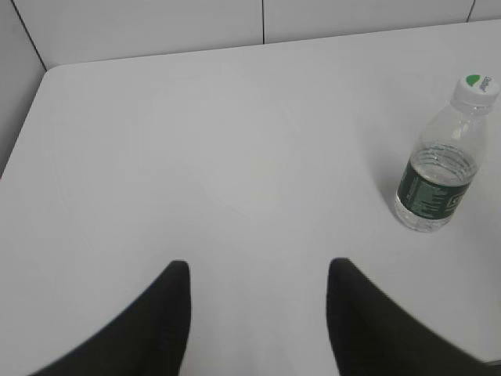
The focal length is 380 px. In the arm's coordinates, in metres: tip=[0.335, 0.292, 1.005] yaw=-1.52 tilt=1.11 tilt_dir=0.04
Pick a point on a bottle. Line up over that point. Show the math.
Bottle: pixel (437, 184)
Going straight down, the gripper lands: below the image
Error right in the image ≈ 0.170 m
Error up in the image ≈ 0.181 m
Image right, in the arm's axes = (cos(yaw), sin(yaw)) = (cos(-1.52), sin(-1.52)) = (0.051, -0.999)
Image up, in the arm's axes = (-sin(yaw), cos(yaw)) = (0.999, 0.051)
Move = error right × image right + error up × image up = 0.170 × (0.051, -0.999) + 0.181 × (0.999, 0.051) = (0.189, -0.161) m
Goal = tip + move = (0.335, 0.292) + (0.189, -0.161) = (0.524, 0.131) m
Length of the move = √(0.189² + (-0.161)²) = 0.248 m
Lined up already (within 0.02 m)? 0.248 ≥ 0.02, so no
